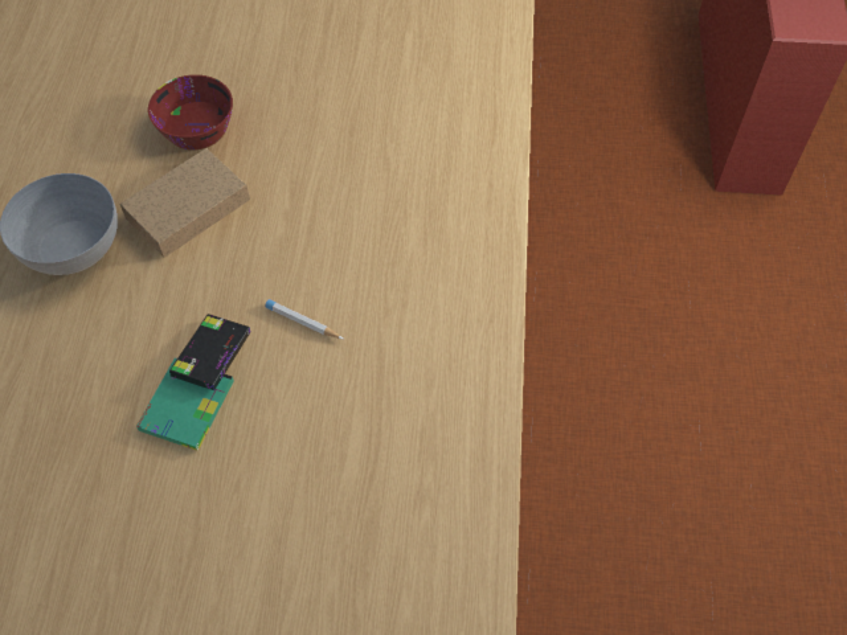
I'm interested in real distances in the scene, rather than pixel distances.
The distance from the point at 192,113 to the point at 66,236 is 237 millimetres.
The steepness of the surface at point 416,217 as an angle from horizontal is 0°.
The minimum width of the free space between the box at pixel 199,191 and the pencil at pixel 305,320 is 136 millimetres.
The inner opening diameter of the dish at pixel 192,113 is 103 millimetres.
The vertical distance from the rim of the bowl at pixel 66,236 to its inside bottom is 57 millimetres.
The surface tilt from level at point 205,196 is 0°.
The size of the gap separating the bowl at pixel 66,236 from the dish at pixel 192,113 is 114 millimetres.
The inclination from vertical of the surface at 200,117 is 90°.
